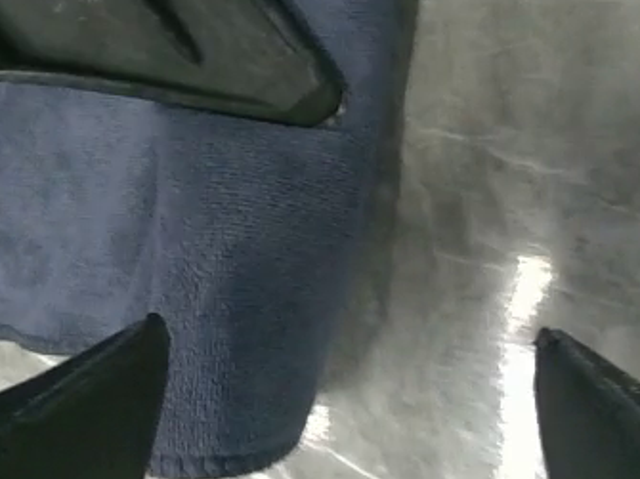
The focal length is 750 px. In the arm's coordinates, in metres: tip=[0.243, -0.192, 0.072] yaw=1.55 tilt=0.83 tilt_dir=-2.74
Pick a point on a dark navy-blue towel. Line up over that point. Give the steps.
Dark navy-blue towel: at (35, 218)
Where the gripper would land: (451, 288)
Offset right in the picture ≈ -0.151 m
Offset up in the picture ≈ 0.012 m
Picture right, in the arm's axes = (cos(yaw), sin(yaw)) = (cos(1.55), sin(1.55)) = (0.021, 1.000)
Picture up, in the arm's axes = (-sin(yaw), cos(yaw)) = (-1.000, 0.021)
Move = offset right × picture right + offset up × picture up = -0.151 × (0.021, 1.000) + 0.012 × (-1.000, 0.021) = (-0.015, -0.151) m
New position = tip + move = (0.243, -0.192) + (-0.015, -0.151) = (0.228, -0.343) m
Distance to move = √((-0.015)² + (-0.151)²) = 0.152 m
Lined up already (within 0.02 m)? 0.152 ≥ 0.02, so no
